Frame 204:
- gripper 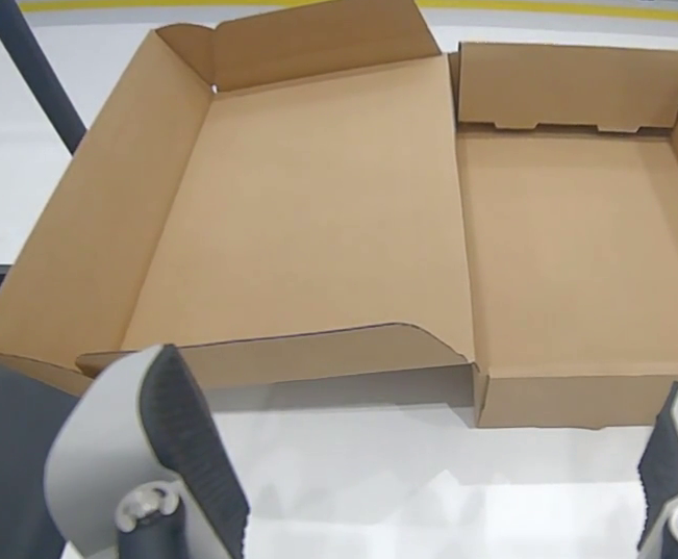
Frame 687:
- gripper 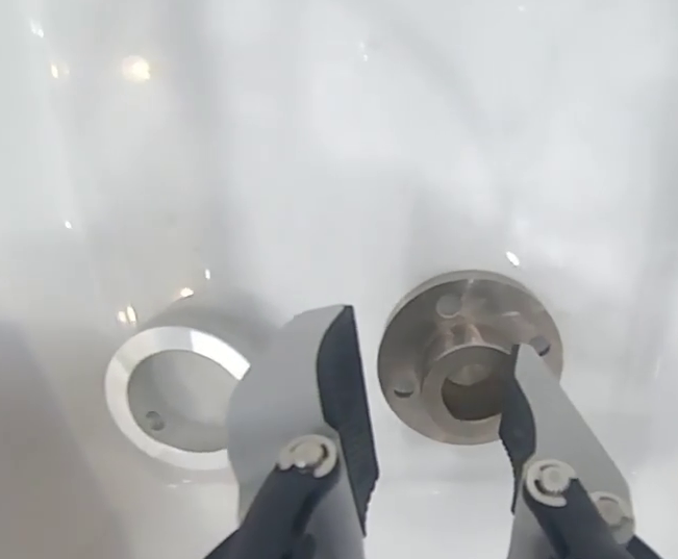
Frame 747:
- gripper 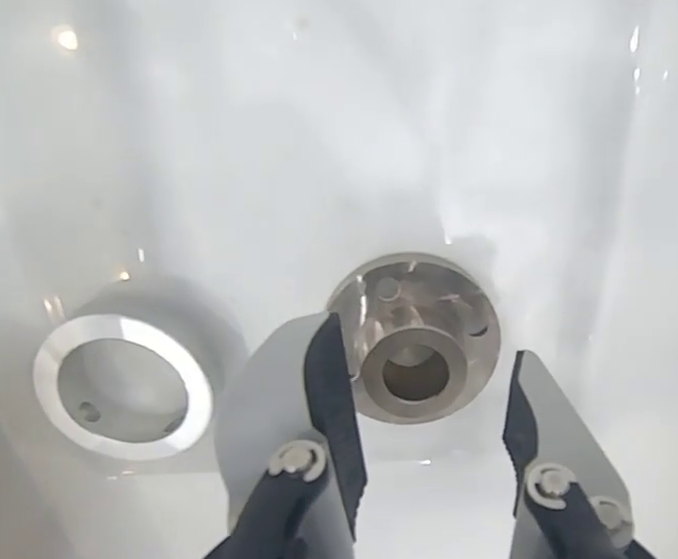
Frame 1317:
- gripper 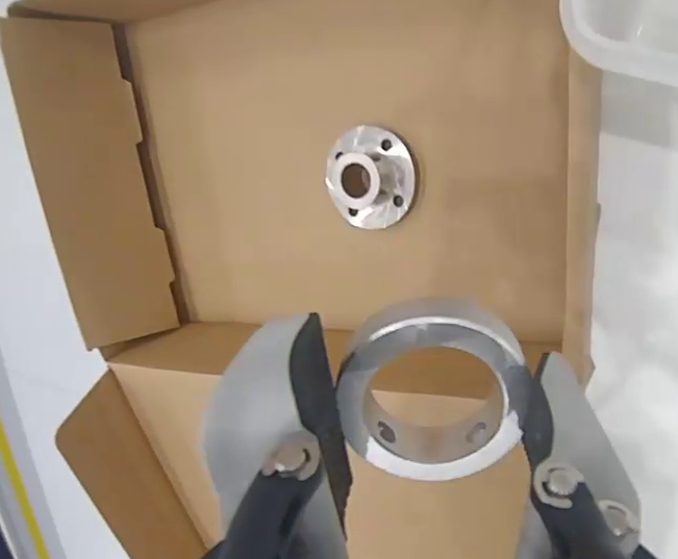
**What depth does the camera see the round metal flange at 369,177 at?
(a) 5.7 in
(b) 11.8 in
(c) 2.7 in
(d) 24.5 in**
b

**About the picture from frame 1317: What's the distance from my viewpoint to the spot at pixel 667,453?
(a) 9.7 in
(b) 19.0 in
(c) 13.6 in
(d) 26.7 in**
a

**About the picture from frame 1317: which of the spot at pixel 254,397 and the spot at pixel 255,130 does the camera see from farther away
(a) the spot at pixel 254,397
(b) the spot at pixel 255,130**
b

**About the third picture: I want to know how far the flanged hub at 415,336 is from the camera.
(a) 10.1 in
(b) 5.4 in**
b

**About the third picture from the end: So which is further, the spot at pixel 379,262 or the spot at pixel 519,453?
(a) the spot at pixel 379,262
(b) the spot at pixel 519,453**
a

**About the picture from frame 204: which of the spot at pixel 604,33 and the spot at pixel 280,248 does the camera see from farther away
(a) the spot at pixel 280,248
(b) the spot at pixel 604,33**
b

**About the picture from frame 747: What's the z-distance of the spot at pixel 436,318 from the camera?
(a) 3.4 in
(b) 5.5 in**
b

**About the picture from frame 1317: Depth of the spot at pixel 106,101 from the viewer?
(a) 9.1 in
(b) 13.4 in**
b

